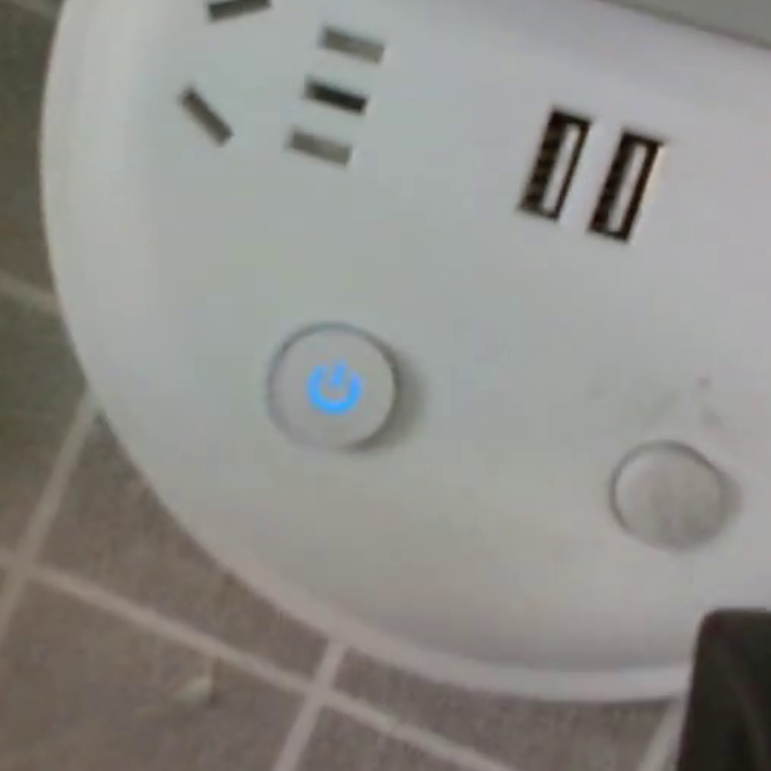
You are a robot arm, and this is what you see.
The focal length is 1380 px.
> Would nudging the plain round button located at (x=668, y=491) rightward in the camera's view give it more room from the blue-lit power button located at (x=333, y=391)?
yes
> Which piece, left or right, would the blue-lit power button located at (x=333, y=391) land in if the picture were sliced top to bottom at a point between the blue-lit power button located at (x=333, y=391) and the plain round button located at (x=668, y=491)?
left
